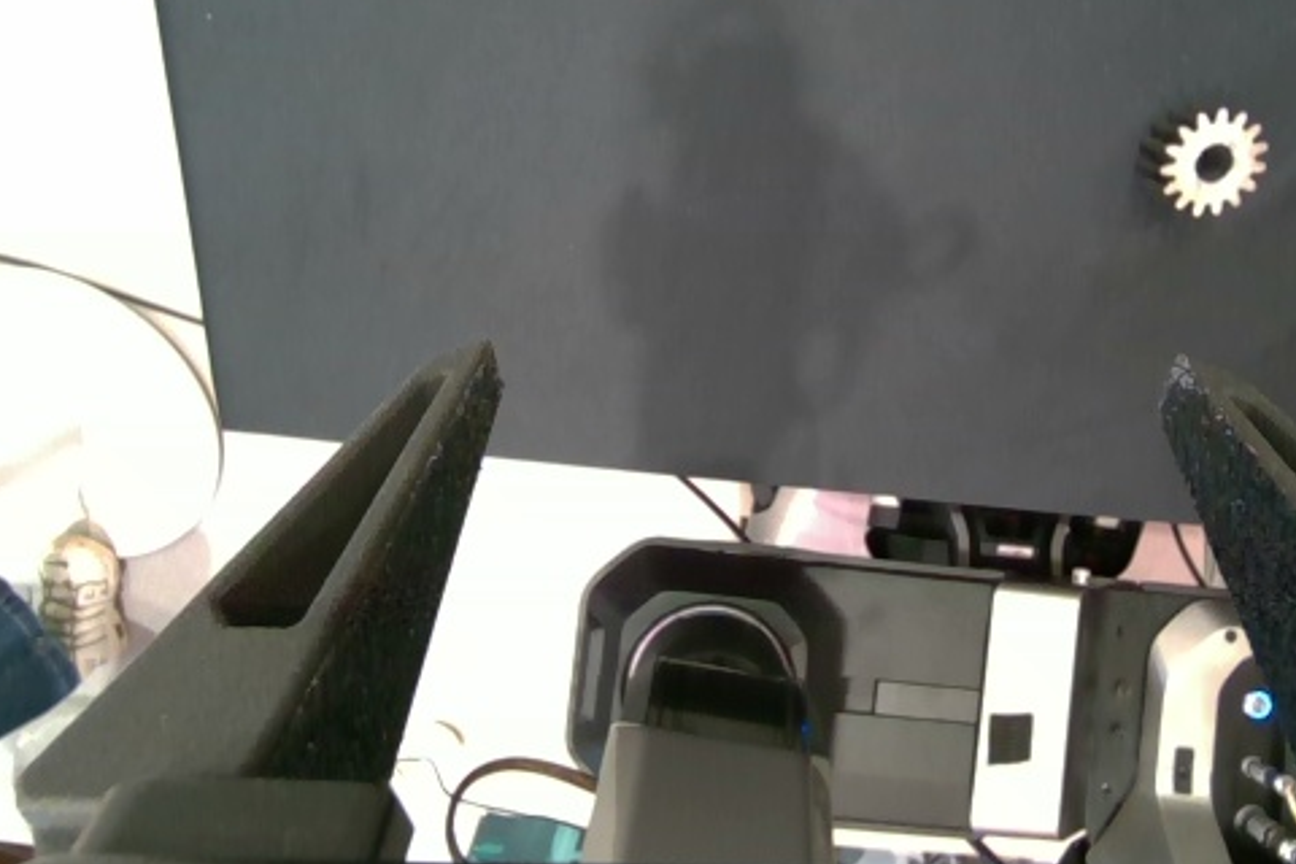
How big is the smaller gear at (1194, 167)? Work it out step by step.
Real size ≈ 4.5 cm
Opposite edges: (1153, 178), (1265, 149)
Apparent size = √((1265 − 1153)² + (178 − 149)²) = 116 px
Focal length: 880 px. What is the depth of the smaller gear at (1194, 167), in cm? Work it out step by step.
Distance = focal length × real size / apparent size = 880 × 4.5 / 116 = 34.1 cm
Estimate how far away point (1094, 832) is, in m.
0.53
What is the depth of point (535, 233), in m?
0.38
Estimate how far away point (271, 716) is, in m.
0.07
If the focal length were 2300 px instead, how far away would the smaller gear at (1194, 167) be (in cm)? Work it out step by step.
Distance = focal length × real size / apparent size = 2300 × 4.5 / 116 = 89.2 cm
